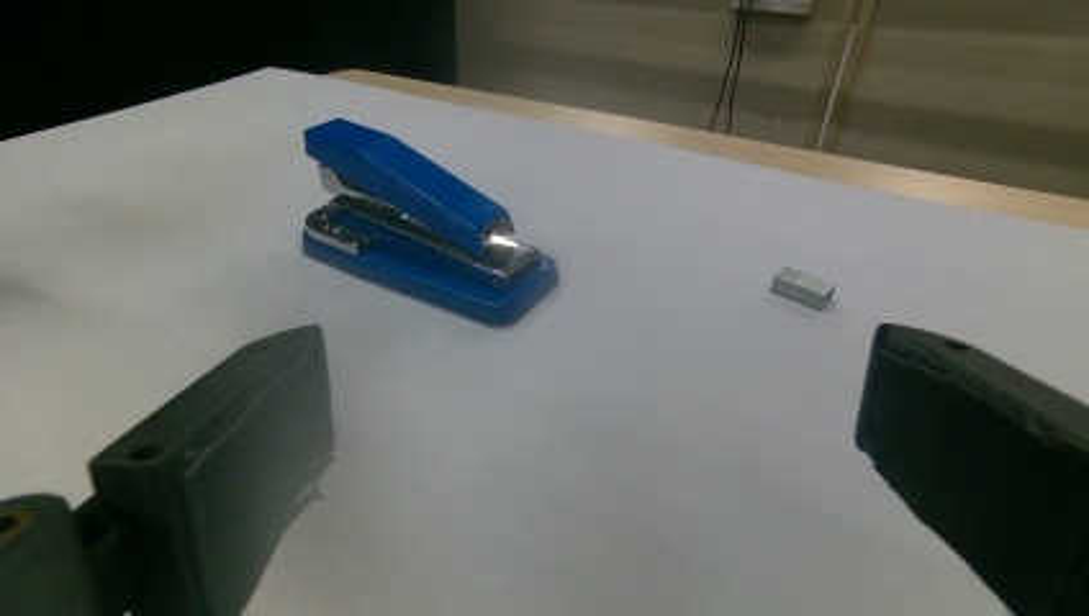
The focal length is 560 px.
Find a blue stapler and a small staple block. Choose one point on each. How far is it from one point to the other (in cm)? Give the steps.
Blue stapler: at (407, 229), depth ≈ 26.0 cm
Small staple block: at (807, 288), depth ≈ 24.3 cm
Offset in the image plane ≈ 18.1 cm
Depth offset = 26.0 - 24.3 = 1.7 cm
Straight-line distance = sqrt(offset in the image plane^2 + depth offset^2) = sqrt(18.1^2 + 1.7^2) = 18.2 cm
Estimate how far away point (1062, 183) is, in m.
1.174
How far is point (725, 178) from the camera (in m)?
0.348
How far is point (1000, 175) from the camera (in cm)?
121.8
